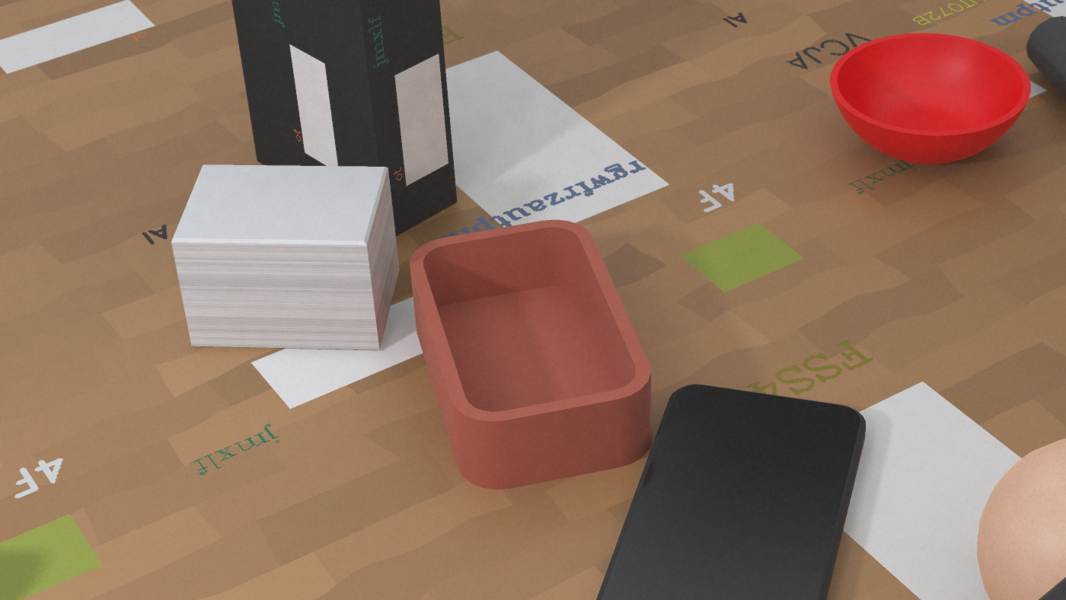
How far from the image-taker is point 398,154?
76.5 centimetres

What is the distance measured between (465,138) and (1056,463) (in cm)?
34.5

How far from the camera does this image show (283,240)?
0.701 metres

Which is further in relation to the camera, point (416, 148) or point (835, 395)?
point (416, 148)

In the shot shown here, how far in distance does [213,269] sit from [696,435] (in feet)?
0.602

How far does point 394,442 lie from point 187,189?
0.618ft

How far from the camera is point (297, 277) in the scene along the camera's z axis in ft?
2.327

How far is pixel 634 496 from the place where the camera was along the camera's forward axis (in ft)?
2.129

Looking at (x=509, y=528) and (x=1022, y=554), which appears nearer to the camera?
(x=1022, y=554)

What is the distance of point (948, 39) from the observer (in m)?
0.833

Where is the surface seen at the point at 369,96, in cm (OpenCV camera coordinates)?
(-6.1, -7.6, 74.2)

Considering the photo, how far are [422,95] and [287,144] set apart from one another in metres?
0.075

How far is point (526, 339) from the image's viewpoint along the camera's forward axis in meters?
0.724

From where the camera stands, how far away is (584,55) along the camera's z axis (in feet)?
2.921

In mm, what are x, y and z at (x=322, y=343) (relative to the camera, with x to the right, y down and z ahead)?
(-77, 16, 727)

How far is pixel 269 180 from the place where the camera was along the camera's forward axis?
73.2 cm
